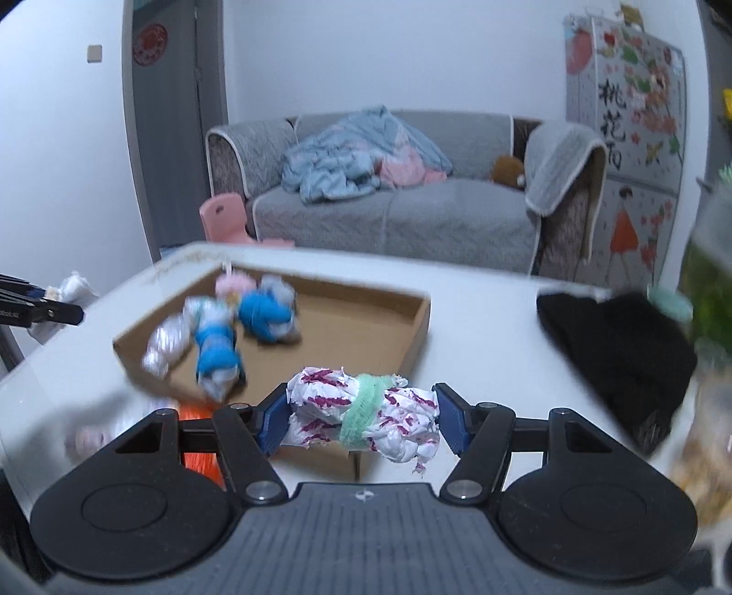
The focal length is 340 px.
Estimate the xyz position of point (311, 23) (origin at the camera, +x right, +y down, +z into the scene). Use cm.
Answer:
(-29.9, -166.1, 141.0)

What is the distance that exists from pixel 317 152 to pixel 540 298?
132.8cm

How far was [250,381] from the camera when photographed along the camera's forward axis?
1.108 feet

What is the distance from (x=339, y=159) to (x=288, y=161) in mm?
291

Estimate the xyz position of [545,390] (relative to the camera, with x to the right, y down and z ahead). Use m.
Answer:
(0.190, 0.082, 0.311)

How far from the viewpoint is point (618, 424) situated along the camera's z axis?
10.00 inches

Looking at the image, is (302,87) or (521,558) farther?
(302,87)

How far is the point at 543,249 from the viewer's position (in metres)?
1.103

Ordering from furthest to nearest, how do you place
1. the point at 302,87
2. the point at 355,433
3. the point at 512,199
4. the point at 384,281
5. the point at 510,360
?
1. the point at 302,87
2. the point at 512,199
3. the point at 384,281
4. the point at 510,360
5. the point at 355,433

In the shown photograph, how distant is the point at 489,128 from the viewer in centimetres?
140.0

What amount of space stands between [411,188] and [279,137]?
747mm

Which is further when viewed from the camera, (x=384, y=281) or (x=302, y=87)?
(x=302, y=87)

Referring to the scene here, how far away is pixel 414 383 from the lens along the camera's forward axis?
13.21 inches

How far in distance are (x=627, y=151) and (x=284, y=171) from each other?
1527 mm

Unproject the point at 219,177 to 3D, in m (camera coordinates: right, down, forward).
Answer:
(-0.653, -0.611, 1.355)

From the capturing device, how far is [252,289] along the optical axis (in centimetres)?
43.5

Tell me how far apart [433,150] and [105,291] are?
5.575 feet

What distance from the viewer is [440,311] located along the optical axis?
0.446 metres

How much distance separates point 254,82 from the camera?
1692 mm

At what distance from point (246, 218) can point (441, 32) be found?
1.389m

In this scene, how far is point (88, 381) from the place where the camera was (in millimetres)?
335

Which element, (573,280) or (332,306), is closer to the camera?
(332,306)

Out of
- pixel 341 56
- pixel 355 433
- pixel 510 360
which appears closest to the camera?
pixel 355 433
